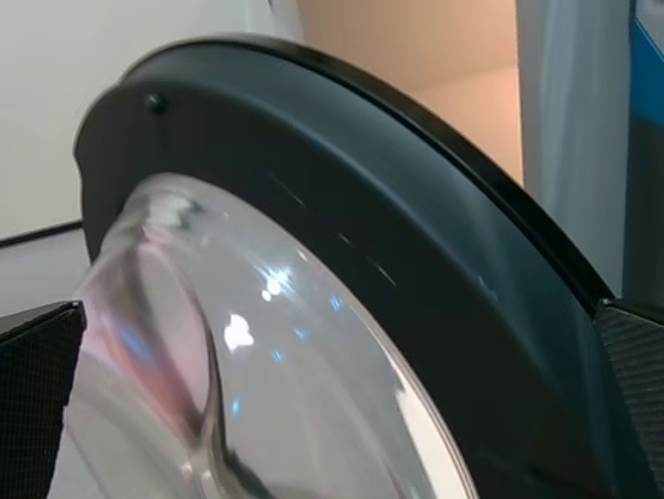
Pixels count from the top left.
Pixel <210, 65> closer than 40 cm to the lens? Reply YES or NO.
YES
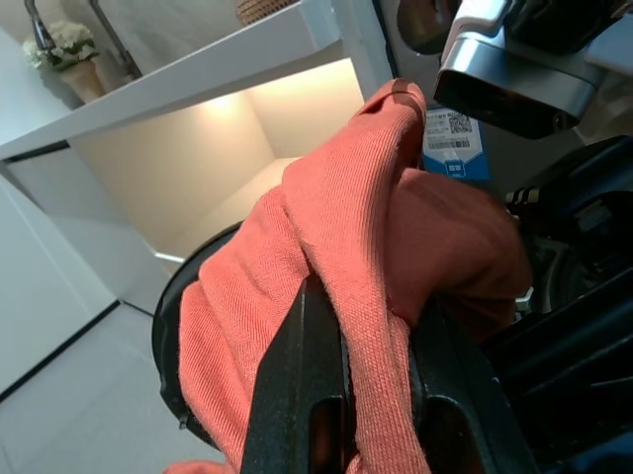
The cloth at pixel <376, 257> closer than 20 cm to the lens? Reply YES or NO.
YES
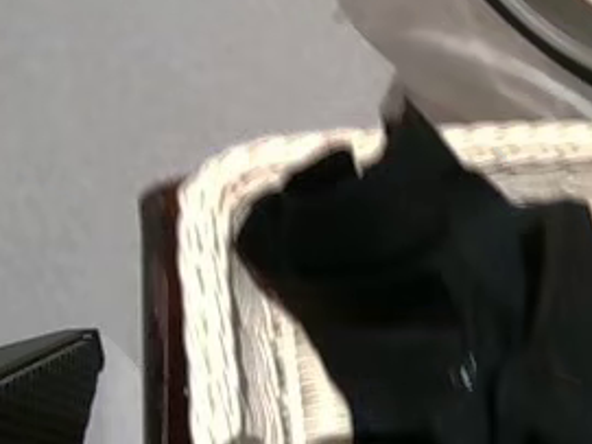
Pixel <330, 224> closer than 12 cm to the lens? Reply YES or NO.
NO
